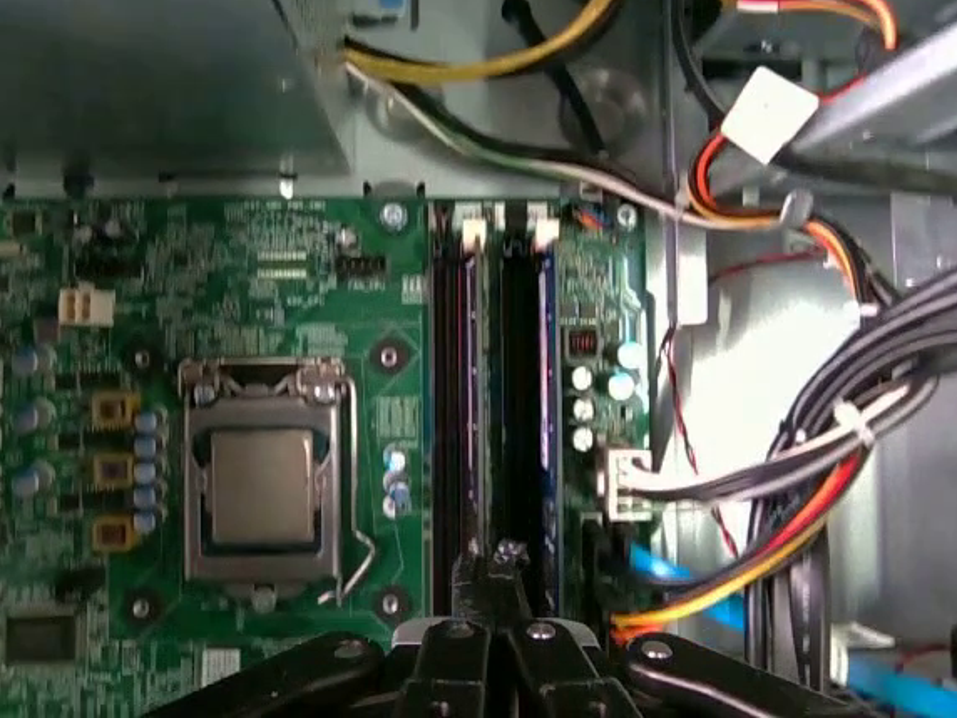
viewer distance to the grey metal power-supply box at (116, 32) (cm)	11.5
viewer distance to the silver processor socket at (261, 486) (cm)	19.6
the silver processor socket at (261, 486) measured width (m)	0.031
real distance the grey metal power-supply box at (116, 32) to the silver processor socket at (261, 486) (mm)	128
